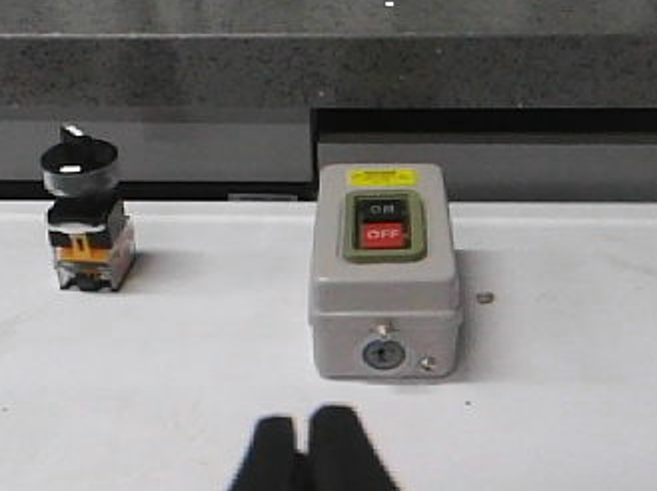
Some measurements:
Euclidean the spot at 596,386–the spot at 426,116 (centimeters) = 18.3
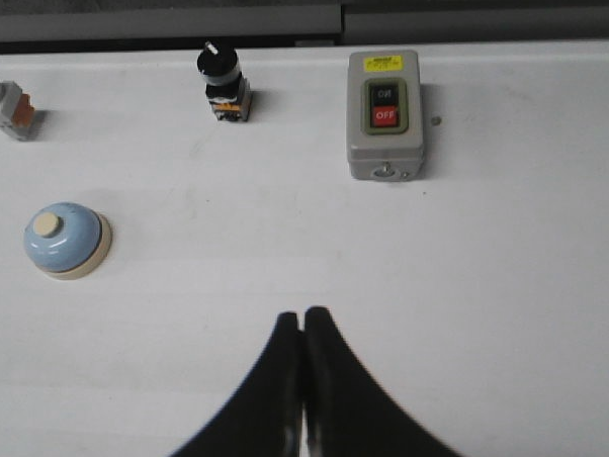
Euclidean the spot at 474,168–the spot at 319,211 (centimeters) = 13.3
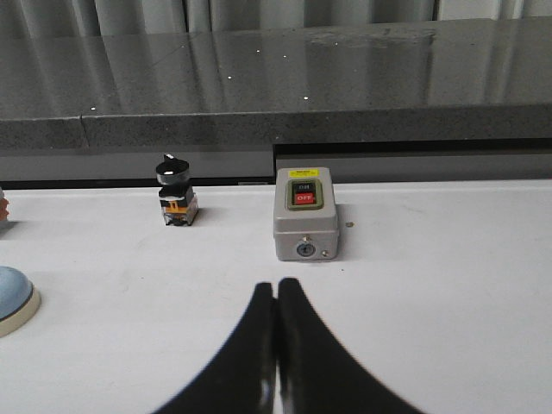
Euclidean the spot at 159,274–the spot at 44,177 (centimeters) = 26.9
